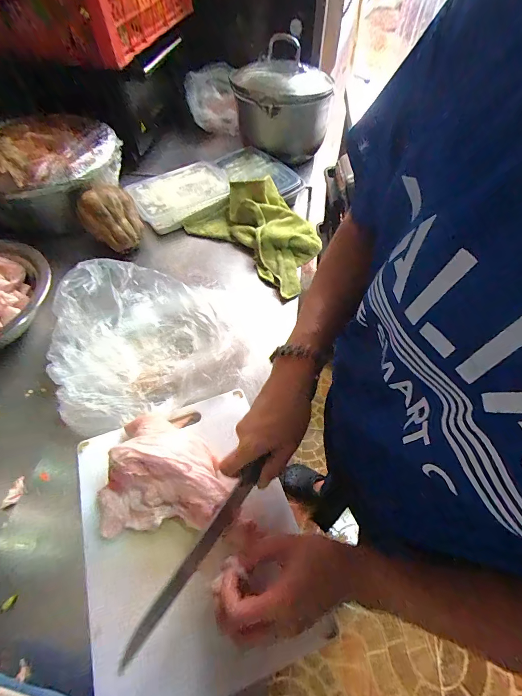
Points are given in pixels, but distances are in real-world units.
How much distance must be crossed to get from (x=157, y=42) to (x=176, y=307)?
0.612 meters

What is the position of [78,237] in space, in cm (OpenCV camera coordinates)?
(-35.4, -21.4, 63.7)

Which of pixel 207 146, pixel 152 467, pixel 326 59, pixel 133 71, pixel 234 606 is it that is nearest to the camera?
pixel 234 606

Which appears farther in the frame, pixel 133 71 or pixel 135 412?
pixel 133 71

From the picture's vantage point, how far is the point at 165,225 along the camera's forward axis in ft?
2.105

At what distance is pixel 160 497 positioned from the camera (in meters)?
0.346

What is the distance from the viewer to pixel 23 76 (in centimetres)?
76.9

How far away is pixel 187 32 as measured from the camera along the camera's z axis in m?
0.872

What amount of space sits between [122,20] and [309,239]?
1.698 feet

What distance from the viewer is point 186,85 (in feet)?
2.760

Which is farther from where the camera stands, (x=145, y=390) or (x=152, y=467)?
(x=145, y=390)

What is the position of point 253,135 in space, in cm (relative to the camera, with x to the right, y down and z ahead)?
(-1.6, -47.0, 72.8)

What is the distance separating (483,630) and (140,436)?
337mm

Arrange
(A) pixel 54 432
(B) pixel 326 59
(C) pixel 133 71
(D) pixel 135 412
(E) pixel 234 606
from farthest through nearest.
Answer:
(B) pixel 326 59 > (C) pixel 133 71 > (A) pixel 54 432 > (D) pixel 135 412 > (E) pixel 234 606

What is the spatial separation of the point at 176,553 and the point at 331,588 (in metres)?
0.159

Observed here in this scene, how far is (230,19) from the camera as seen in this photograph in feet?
3.157

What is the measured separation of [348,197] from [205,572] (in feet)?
3.687

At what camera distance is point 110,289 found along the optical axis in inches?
19.69

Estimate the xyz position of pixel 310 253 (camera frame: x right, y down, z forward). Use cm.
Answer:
(9.2, -17.6, 61.6)

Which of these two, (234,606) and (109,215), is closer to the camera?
(234,606)

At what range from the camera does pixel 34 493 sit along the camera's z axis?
45.8 centimetres

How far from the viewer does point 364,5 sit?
3.609ft

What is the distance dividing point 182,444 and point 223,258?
38.5cm
